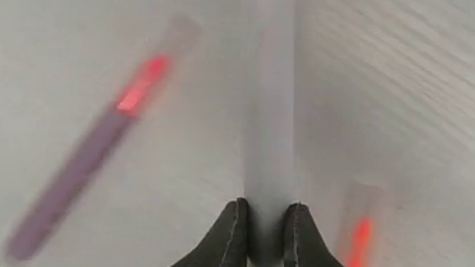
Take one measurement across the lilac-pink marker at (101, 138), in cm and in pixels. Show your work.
Physical size ~ 12.3 cm
Endpoints: (13, 257), (190, 20)
Size in pixels = sqrt((190 - 13)**2 + (257 - 20)**2) = 296 px
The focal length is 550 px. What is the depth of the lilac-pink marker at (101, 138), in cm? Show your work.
Depth = focal length * physical size / size in pixels = 550 * 12.3 / 296 = 22.9 cm
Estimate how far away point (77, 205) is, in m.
0.222
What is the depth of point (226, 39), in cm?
20.8
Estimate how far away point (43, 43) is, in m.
0.215
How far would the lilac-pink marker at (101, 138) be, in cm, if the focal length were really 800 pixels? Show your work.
Depth = focal length * physical size / size in pixels = 800 * 12.3 / 296 = 33.2 cm
